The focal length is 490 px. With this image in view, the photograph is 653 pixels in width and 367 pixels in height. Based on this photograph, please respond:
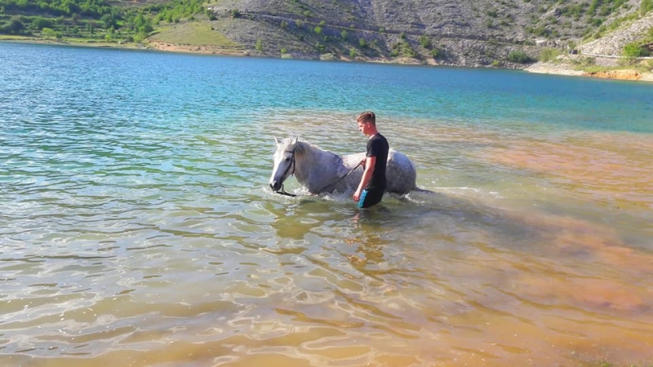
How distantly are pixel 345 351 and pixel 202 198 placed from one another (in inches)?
288

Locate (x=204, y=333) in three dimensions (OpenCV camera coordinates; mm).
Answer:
(-1543, 1904, 6172)

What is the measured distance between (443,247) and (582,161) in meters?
13.8

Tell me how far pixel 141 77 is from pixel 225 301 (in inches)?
2051

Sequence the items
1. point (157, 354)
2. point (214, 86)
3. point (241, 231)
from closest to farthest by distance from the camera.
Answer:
1. point (157, 354)
2. point (241, 231)
3. point (214, 86)

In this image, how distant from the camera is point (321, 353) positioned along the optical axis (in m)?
5.85

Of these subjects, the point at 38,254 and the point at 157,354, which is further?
the point at 38,254

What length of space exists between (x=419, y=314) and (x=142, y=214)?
262 inches

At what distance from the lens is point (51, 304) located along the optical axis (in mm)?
6738

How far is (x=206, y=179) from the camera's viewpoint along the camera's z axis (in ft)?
46.1

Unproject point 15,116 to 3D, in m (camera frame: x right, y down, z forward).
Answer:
(-14.44, -3.12, 22.64)

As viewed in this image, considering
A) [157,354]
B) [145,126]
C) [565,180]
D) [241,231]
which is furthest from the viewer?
[145,126]

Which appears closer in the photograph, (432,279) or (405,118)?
(432,279)

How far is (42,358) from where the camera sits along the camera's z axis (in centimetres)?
550

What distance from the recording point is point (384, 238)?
9.95 m

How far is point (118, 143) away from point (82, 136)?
6.49 feet

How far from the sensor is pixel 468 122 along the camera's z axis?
108 feet

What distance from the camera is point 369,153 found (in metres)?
10.3

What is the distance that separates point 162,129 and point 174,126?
123 centimetres

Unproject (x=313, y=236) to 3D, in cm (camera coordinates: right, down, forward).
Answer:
(-26, 108, 987)

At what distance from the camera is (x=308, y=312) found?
22.5 feet

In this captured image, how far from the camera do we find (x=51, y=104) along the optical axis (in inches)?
1083

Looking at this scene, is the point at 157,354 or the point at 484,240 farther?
the point at 484,240
